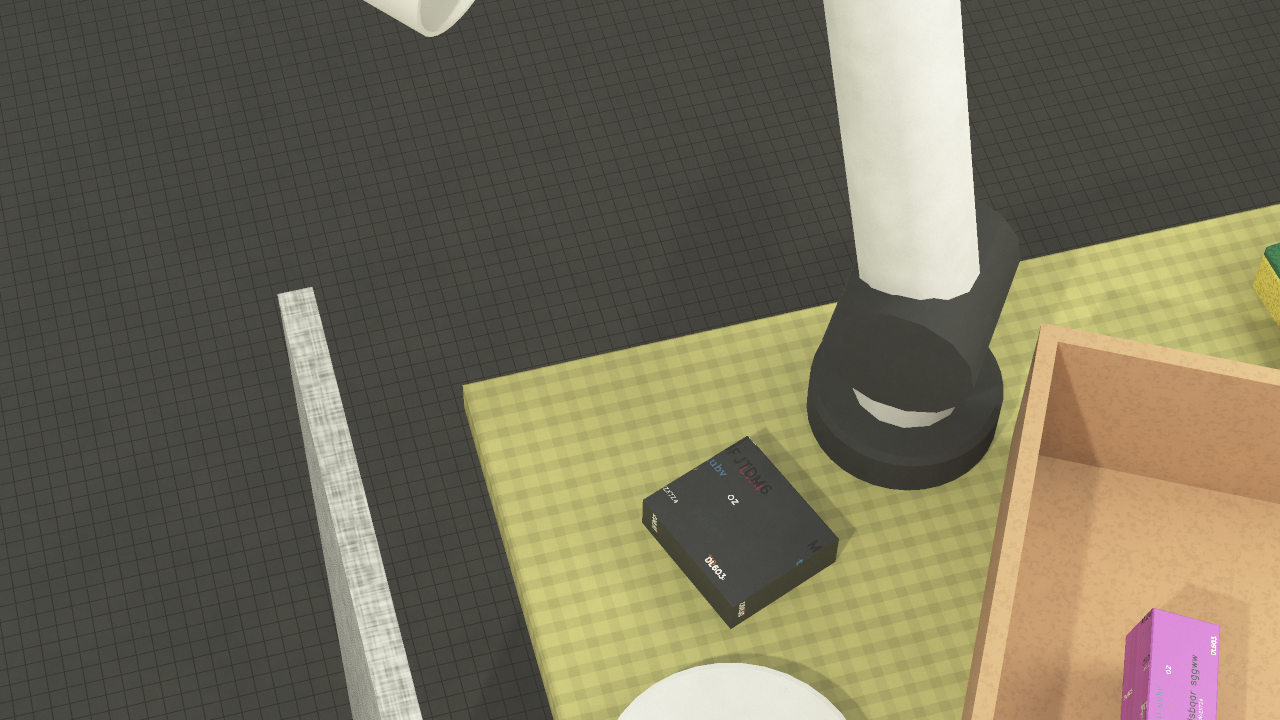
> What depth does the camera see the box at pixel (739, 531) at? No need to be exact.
5 ft, roughly.
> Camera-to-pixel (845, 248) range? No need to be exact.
Close to 8 ft.
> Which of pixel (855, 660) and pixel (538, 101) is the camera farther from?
Probably pixel (538, 101).
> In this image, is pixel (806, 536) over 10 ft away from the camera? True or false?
false
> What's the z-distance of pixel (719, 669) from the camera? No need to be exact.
5 ft or so.
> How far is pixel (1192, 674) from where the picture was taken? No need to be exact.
Estimated at 4 ft.
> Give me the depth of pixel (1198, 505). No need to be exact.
About 5 ft.
